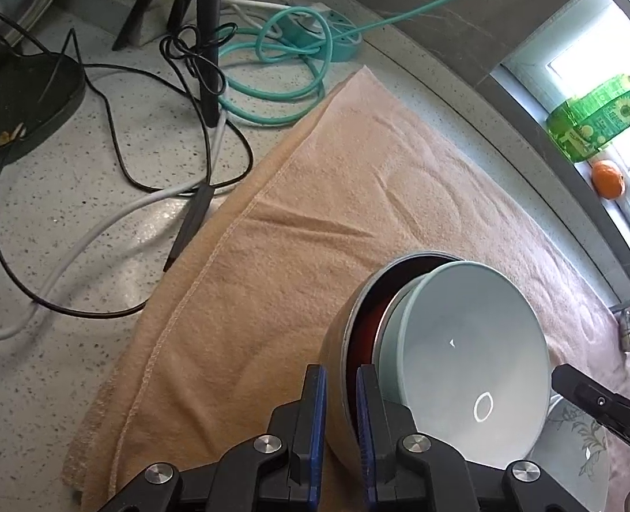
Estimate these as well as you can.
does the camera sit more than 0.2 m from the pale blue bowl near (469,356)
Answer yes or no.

No

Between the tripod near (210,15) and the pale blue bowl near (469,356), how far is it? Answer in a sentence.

My estimate is 0.290 m.

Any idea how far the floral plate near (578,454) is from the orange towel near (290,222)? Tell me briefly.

Just about 0.356 m.

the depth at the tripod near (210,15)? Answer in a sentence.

The camera is 0.218 m from the tripod near (210,15).

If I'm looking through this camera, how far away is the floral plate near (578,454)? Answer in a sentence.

I'd estimate 0.242 m.

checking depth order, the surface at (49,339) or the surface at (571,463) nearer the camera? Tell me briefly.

Closer: the surface at (49,339)

